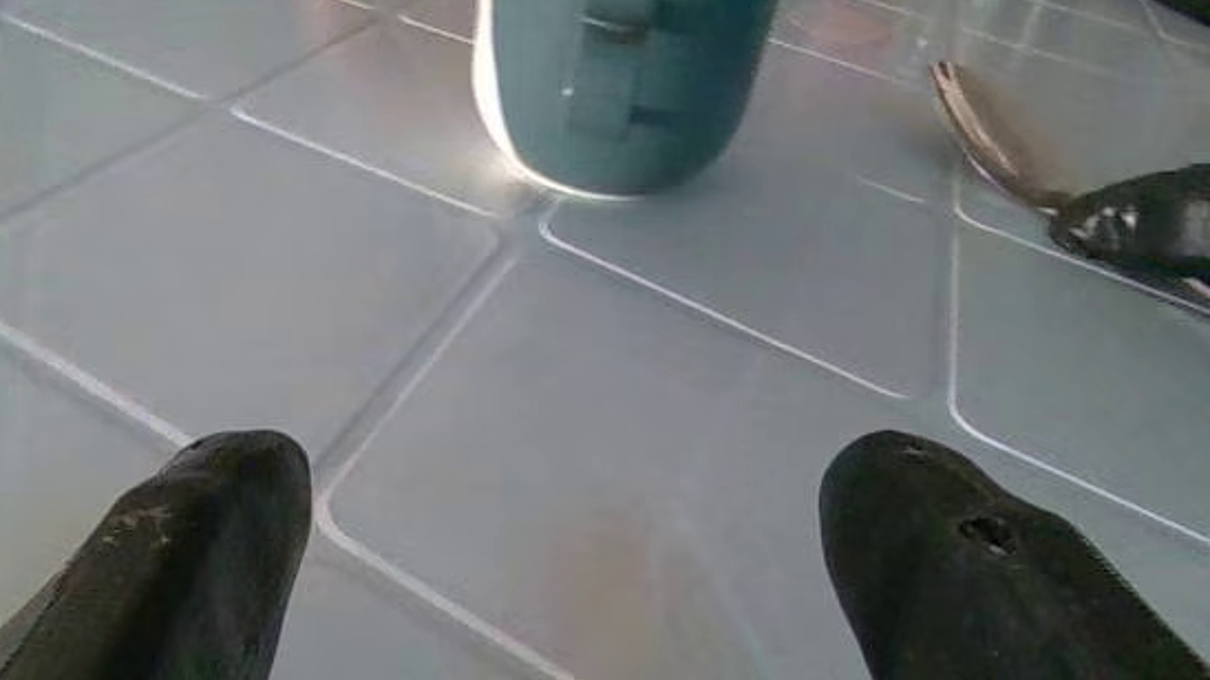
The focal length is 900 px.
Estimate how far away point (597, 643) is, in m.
0.13
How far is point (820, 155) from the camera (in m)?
0.28
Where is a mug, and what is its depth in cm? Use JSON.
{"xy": [639, 36], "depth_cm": 19.7}
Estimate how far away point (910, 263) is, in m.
0.23
